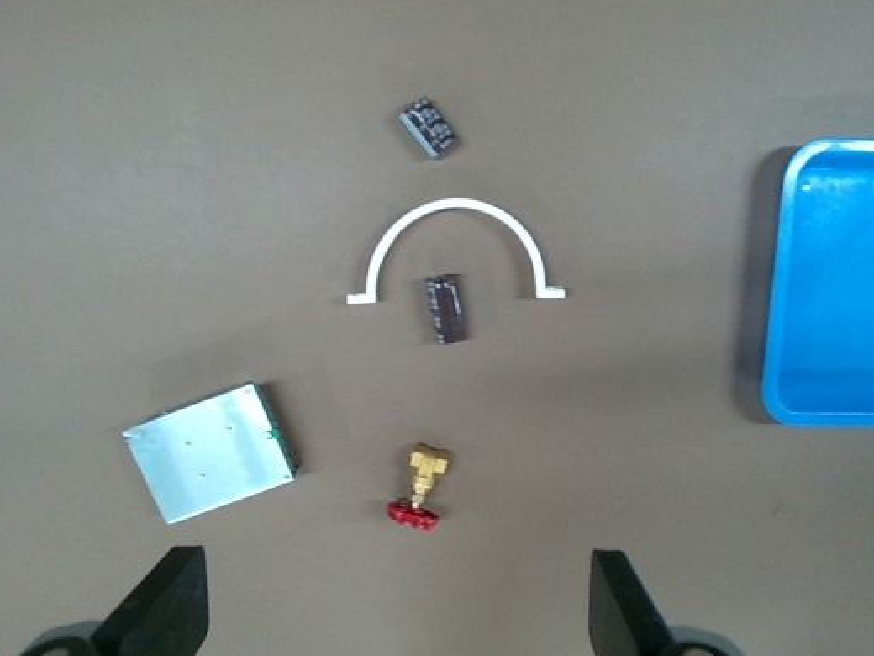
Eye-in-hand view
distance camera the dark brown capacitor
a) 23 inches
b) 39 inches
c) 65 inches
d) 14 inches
a
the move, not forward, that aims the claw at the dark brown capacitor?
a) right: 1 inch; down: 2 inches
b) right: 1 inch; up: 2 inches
b
